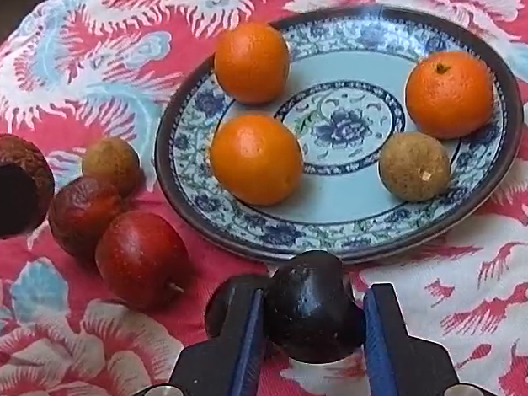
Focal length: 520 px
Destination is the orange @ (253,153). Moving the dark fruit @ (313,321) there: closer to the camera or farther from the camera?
farther

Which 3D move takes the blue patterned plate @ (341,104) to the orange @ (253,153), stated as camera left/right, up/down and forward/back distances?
left: 3.2 centimetres, then down: 2.2 centimetres, then back: 4.8 centimetres

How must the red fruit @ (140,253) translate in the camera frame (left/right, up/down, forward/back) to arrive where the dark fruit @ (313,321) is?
right: 5.6 centimetres, then down: 0.8 centimetres, then back: 4.1 centimetres

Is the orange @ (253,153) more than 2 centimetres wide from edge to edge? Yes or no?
yes

